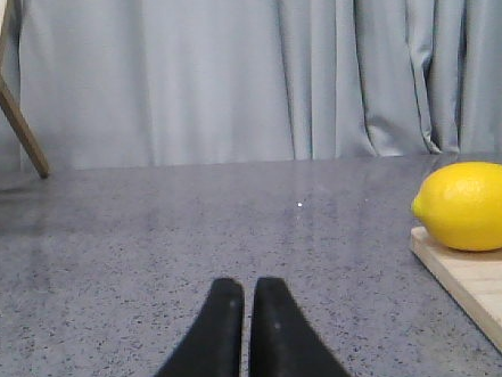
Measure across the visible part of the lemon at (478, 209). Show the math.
Physical size ≈ 6.2 cm
Edges: (478, 162), (478, 250)
Size in the image = 250 − 162 = 88 px
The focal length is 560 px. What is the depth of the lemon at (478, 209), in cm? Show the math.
Depth = focal length × physical size ÷ size in the image = 560 × 6.2 ÷ 88 = 39.5 cm
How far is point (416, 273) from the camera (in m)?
0.414
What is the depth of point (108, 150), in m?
0.769
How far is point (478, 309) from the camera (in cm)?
33.2
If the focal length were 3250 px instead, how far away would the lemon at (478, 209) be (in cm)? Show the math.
Depth = focal length × physical size ÷ size in the image = 3250 × 6.2 ÷ 88 = 229.0 cm
